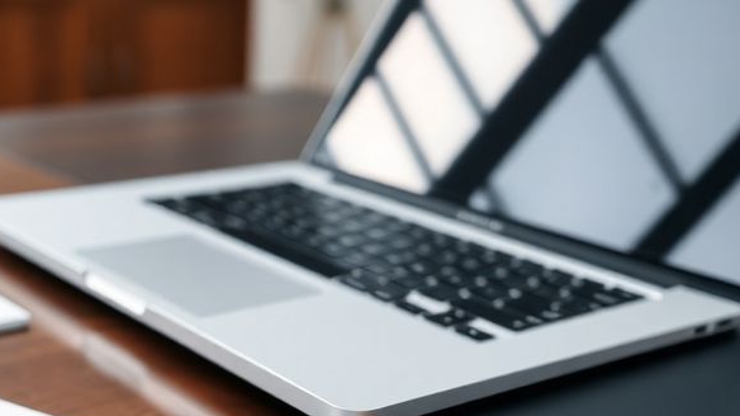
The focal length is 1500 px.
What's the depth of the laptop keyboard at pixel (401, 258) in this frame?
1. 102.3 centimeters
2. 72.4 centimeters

2.

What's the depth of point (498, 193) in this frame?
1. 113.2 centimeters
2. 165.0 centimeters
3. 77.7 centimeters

3.

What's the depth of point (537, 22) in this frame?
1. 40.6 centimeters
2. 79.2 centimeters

2.

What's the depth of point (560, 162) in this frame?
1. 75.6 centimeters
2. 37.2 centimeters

1.

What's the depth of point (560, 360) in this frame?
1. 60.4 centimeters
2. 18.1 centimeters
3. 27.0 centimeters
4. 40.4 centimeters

1.

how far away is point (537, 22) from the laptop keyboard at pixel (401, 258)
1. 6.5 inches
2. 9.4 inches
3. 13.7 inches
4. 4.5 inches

1.

